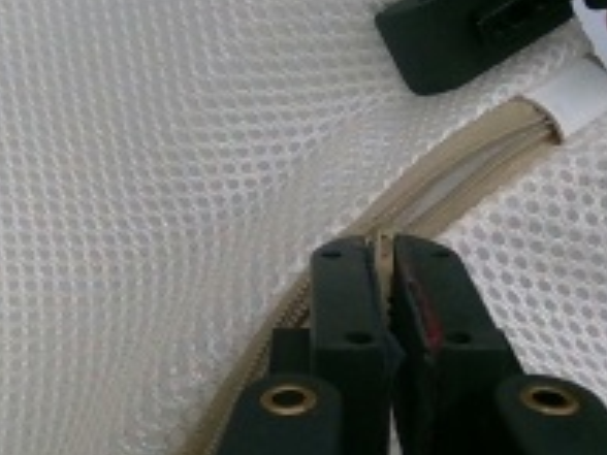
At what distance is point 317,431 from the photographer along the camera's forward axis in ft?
0.21

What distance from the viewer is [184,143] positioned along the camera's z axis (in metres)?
0.18

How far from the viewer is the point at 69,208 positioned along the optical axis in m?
0.18

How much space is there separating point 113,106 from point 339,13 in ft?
0.22

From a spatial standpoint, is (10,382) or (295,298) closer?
(295,298)

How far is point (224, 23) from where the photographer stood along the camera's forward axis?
174 mm

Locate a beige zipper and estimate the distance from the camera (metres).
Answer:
(447, 171), 0.118 metres

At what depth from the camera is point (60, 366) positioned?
0.17m

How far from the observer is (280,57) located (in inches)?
6.72

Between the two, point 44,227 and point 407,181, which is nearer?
point 407,181

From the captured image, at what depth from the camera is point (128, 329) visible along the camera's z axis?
17.0 cm

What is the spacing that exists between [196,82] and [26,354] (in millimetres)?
82

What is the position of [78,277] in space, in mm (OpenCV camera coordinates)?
(-60, 13, 179)

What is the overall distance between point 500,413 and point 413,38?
0.303ft

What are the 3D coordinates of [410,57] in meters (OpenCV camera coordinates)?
(0.022, -0.035, 0.142)

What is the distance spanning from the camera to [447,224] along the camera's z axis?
0.366 feet

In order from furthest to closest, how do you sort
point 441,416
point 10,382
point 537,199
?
point 10,382, point 537,199, point 441,416
